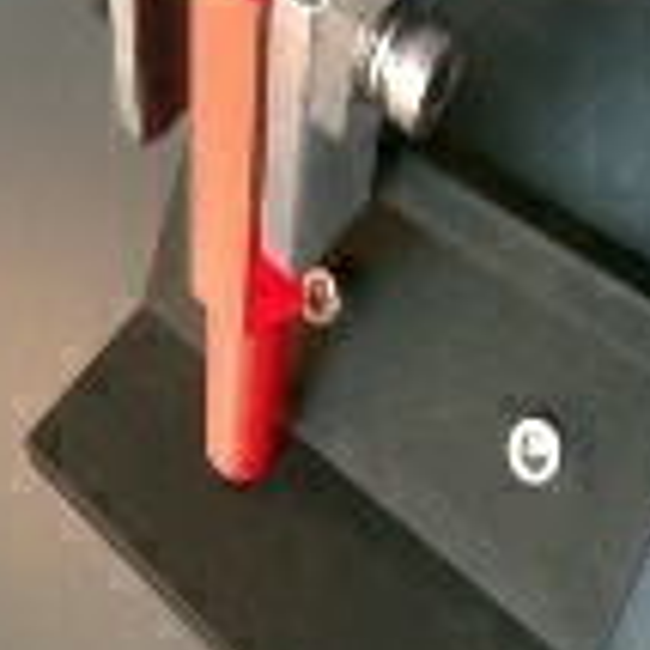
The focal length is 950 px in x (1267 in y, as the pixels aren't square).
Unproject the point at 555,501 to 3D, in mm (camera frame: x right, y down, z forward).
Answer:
(43, 25, 189)

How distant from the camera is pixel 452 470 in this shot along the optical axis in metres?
0.198

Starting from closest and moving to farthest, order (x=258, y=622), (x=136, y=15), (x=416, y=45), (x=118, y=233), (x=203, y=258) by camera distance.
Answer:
(x=416, y=45), (x=136, y=15), (x=203, y=258), (x=258, y=622), (x=118, y=233)

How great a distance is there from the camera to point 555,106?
19.3 cm

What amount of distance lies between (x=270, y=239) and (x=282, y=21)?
1.20 inches

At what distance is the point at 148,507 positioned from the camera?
0.671 ft

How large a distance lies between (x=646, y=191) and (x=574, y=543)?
0.168ft

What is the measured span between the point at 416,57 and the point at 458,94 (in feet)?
0.284

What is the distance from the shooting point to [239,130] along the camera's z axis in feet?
0.471

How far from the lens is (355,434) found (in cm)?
20.8

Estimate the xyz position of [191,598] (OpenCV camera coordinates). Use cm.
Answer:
(-2.8, 4.2, 19.3)

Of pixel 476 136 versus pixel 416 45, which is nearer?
pixel 416 45

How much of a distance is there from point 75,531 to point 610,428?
0.145 m

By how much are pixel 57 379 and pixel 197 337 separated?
0.179 feet

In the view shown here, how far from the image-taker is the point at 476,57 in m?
0.199

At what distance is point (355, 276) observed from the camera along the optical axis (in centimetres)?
20.6

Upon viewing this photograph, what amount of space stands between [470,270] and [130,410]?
0.081m

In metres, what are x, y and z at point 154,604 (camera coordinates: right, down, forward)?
(-0.045, 0.055, 0.245)

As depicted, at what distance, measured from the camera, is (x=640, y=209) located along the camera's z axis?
0.613ft

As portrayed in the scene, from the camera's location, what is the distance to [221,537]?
20.1 cm

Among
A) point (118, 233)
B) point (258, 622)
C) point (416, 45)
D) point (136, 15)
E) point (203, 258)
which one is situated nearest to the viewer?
point (416, 45)

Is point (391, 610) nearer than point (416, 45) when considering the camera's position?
No

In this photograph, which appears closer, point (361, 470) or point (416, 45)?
point (416, 45)
